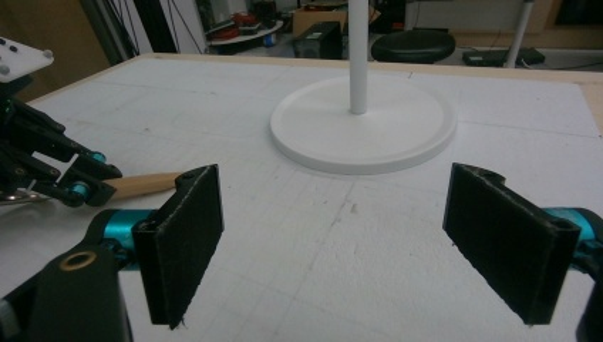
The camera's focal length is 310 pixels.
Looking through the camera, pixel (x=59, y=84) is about 167.6 cm away.
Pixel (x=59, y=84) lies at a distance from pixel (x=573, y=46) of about 311.2 cm.
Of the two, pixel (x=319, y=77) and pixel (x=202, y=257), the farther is pixel (x=319, y=77).
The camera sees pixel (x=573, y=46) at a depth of 197.9 cm.
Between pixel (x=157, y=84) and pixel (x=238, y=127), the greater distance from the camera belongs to pixel (x=157, y=84).
